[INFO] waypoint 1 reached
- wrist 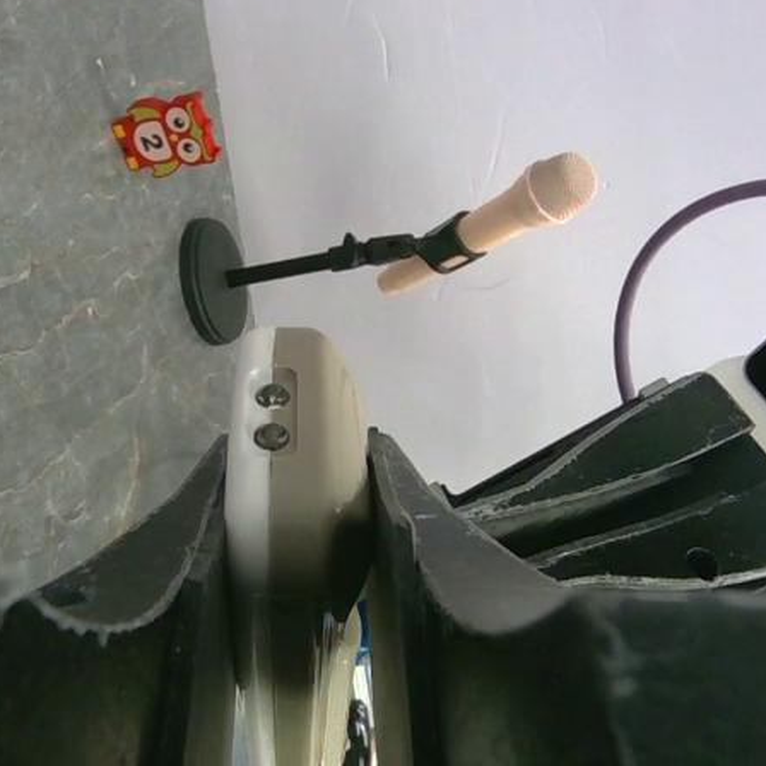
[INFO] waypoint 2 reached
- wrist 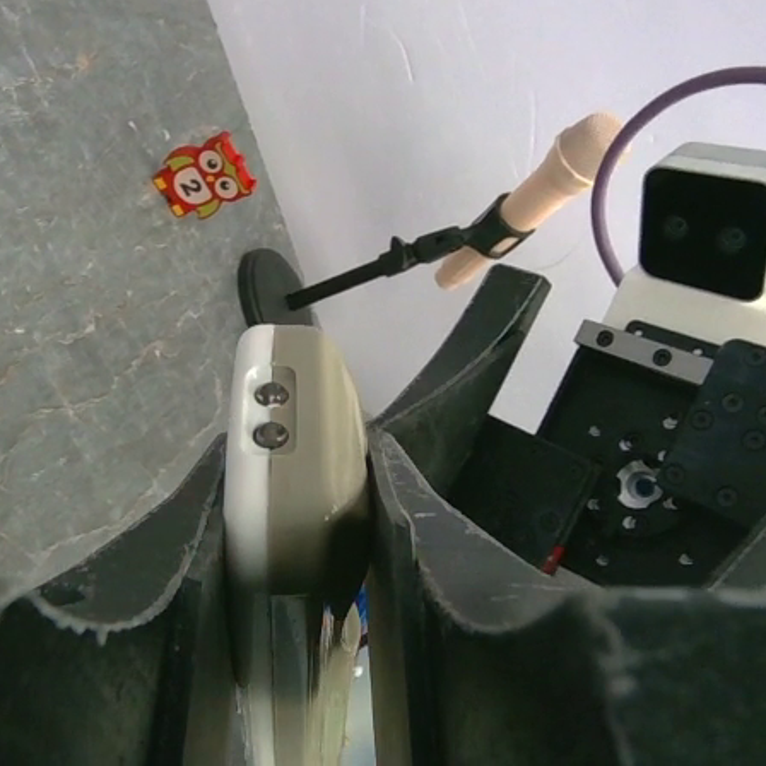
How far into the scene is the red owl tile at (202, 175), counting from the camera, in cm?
56.3 cm
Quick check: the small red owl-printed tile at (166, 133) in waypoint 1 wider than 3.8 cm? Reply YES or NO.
YES
